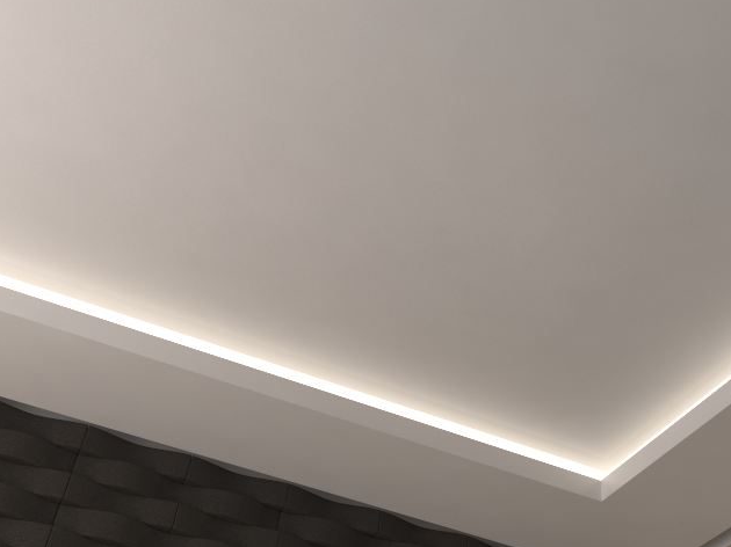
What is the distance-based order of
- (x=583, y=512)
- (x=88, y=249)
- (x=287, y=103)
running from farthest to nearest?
(x=583, y=512), (x=88, y=249), (x=287, y=103)

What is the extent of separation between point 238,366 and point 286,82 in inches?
50.2

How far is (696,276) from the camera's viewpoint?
321 centimetres

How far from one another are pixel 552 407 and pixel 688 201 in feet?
3.95

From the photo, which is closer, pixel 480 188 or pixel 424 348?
pixel 480 188

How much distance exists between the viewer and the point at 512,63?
2642 mm

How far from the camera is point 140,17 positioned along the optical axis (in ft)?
8.83

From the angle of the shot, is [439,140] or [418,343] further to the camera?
[418,343]

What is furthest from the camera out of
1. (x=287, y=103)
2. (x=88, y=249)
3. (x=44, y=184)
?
(x=88, y=249)

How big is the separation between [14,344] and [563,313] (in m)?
1.87

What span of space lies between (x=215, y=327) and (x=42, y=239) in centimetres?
66

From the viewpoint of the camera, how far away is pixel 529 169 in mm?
2934

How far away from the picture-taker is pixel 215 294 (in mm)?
3584

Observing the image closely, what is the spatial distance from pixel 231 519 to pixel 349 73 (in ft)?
6.56

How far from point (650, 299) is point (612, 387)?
53 cm

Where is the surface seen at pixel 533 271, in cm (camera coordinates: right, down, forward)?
(54, 0, 329)

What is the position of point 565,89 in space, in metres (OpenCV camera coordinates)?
(0.54, -0.49, 2.69)

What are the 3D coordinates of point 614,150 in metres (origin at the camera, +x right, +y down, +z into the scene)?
(0.71, -0.35, 2.83)

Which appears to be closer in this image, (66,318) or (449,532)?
(66,318)

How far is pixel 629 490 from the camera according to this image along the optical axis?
3940mm

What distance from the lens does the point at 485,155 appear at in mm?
2913

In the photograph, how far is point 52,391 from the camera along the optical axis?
384 cm

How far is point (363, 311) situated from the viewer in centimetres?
356
